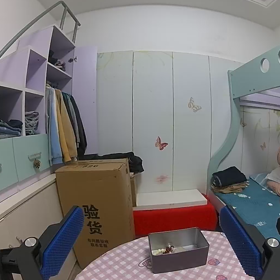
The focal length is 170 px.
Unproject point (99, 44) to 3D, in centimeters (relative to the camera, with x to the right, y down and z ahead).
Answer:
(-45.3, -106.7, 163.1)

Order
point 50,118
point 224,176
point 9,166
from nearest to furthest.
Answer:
point 9,166
point 50,118
point 224,176

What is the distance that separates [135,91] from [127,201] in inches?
42.45

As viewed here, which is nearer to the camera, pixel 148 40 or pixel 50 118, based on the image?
pixel 50 118

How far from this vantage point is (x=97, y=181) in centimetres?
95.4

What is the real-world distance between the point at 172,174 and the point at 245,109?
1.10m

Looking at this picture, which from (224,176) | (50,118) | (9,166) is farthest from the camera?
(224,176)

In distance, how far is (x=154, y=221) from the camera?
1346 millimetres

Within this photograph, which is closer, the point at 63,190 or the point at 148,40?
the point at 63,190

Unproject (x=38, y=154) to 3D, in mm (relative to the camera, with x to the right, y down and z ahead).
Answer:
(-665, 76, 963)

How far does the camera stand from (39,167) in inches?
35.93

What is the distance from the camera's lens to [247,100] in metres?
1.59

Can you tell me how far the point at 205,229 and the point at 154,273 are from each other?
1.30 metres

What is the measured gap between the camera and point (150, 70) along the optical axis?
1.64 metres

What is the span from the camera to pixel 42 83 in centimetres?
106.2

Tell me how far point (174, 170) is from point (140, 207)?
1.779 ft

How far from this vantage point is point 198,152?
5.510ft

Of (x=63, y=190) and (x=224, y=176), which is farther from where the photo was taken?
(x=224, y=176)

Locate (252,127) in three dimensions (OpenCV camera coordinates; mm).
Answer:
(1271, -178, 1627)

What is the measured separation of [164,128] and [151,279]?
4.792 ft

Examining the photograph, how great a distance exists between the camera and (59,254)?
70mm

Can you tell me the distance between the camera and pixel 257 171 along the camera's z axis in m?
1.65

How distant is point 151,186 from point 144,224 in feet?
1.50
